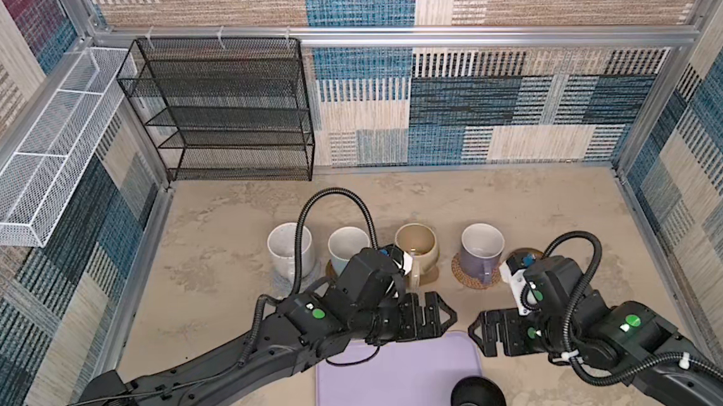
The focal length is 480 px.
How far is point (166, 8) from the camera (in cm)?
91.9
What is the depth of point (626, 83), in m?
1.08
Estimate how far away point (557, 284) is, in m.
0.58
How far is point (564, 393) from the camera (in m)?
0.87
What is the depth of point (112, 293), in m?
1.03
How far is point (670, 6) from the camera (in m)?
0.94
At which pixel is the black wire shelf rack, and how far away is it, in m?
(211, 108), 1.115 m
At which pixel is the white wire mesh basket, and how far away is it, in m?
(64, 132), 0.814 m
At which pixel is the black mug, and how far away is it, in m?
(478, 405), 0.838 m
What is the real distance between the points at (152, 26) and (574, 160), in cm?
104.2
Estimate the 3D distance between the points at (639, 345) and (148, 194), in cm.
111.8
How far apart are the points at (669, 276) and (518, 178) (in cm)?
40.3
